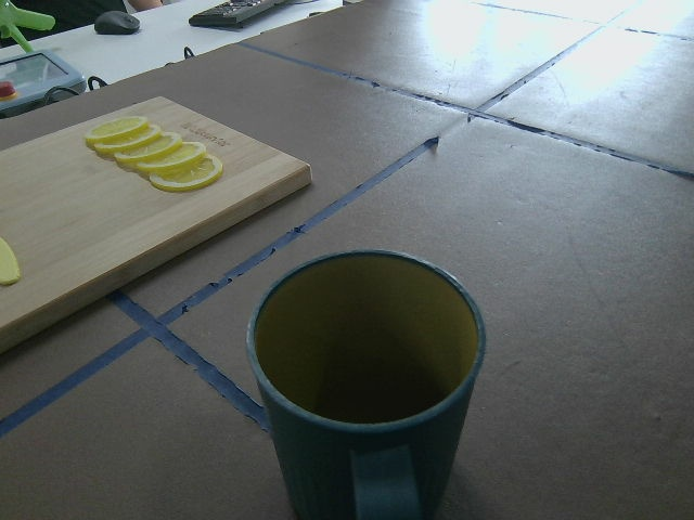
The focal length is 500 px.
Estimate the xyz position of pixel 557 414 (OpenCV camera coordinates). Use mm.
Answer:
(106, 77, 255)

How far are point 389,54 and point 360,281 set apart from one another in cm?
55.7

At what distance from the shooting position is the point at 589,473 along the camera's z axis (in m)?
0.230

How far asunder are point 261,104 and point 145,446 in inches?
16.36

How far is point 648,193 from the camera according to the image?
408 mm

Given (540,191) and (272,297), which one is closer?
(272,297)

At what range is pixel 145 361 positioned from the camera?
288 millimetres

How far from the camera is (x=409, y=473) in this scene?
0.470ft

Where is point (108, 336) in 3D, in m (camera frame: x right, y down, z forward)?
(-0.143, 0.044, 0.303)

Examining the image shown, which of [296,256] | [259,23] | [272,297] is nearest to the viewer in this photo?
[272,297]

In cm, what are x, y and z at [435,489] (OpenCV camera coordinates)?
(3.4, 8.7, 19.4)

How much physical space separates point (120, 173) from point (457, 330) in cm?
33.9

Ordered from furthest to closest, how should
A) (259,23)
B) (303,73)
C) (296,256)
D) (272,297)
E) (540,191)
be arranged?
1. (259,23)
2. (303,73)
3. (540,191)
4. (296,256)
5. (272,297)

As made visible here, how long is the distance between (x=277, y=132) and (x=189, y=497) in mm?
368

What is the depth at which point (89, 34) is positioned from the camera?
116.5 cm

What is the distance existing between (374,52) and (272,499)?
61.5cm

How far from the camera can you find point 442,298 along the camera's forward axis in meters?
0.197

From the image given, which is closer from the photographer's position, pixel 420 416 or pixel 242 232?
pixel 420 416

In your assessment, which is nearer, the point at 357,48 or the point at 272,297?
the point at 272,297

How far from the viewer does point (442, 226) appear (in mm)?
379

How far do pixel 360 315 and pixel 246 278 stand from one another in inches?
5.58

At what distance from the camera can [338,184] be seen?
0.429m

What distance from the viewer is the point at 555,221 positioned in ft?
1.252
